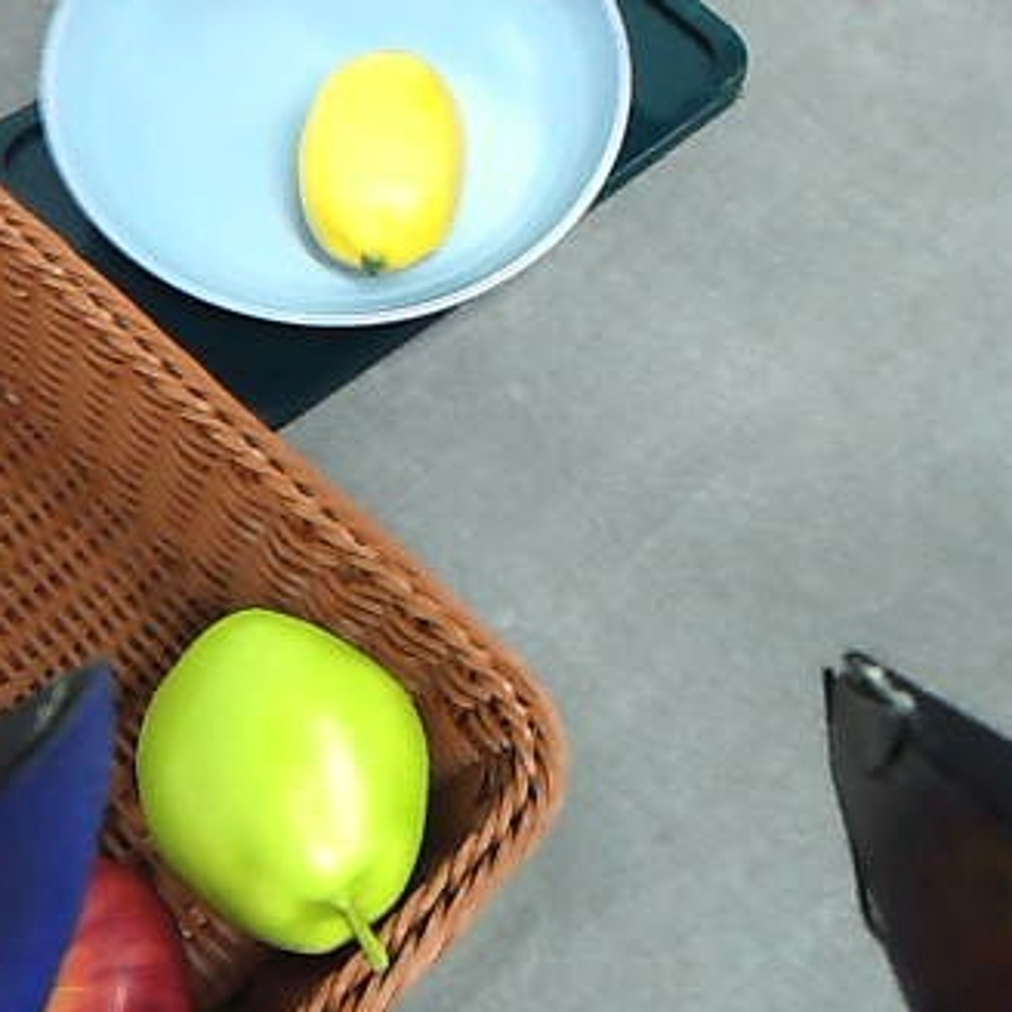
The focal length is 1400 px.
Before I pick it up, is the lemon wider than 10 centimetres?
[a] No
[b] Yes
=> a
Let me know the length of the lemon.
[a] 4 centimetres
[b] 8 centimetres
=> b
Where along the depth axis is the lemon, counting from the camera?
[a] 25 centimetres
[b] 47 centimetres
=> b
